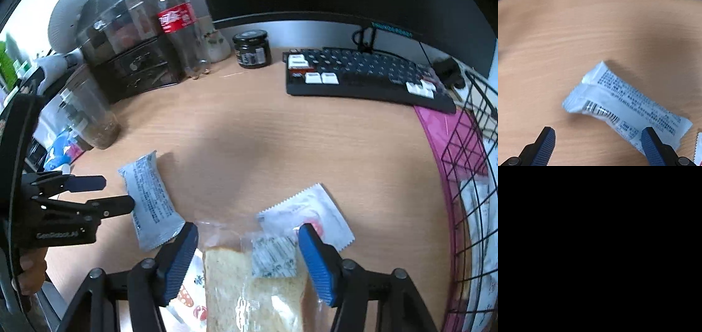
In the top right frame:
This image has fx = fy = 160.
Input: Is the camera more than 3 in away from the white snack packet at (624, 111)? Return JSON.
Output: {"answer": true}
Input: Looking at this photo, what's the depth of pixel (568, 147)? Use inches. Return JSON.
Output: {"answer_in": 5.4}
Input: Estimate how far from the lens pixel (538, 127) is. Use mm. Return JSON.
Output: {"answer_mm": 144}
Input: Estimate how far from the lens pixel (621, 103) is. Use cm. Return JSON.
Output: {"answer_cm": 12.8}
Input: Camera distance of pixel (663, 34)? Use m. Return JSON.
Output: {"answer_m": 0.193}
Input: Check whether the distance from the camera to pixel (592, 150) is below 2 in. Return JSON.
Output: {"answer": false}
